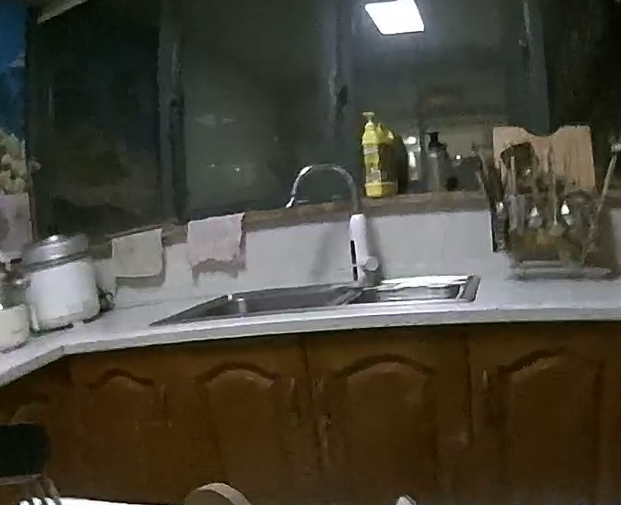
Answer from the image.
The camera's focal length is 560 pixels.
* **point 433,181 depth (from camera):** 1.7 m.
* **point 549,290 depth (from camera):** 1.2 m.
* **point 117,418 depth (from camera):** 1.4 m.
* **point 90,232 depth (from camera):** 2.2 m.
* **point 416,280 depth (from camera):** 1.6 m.
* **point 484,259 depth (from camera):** 1.6 m.
